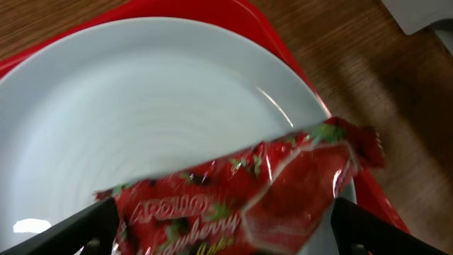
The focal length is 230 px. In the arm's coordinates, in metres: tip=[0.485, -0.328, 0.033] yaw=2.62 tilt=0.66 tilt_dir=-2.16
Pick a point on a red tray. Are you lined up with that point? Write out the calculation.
Red tray: pixel (233, 14)
Spot straight below the gripper: (223, 206)
Error right in the image ≈ 0.004 m
Error up in the image ≈ 0.109 m
Image right, in the arm's axes = (cos(yaw), sin(yaw)) = (cos(2.62), sin(2.62)) = (-0.867, 0.498)
Image up, in the arm's axes = (-sin(yaw), cos(yaw)) = (-0.498, -0.867)
Move = error right · image right + error up · image up = 0.004 · (-0.867, 0.498) + 0.109 · (-0.498, -0.867) = (-0.058, -0.093) m
Goal = tip + move = (0.485, -0.328) + (-0.058, -0.093) = (0.427, -0.421) m
Distance to move = √((-0.058)² + (-0.093)²) = 0.110 m
Lined up (within 0.02 m)? 0.110 ≥ 0.02, so no
